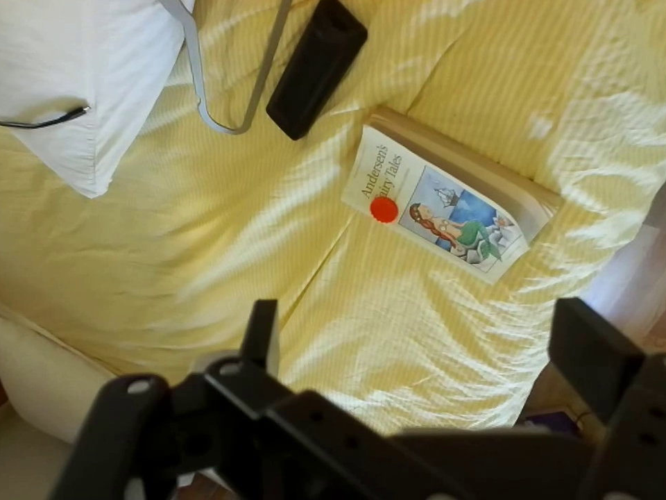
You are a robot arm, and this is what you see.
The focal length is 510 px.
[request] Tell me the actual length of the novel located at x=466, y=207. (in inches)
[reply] 7.6 in
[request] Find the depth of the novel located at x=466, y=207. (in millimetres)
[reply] 505 mm
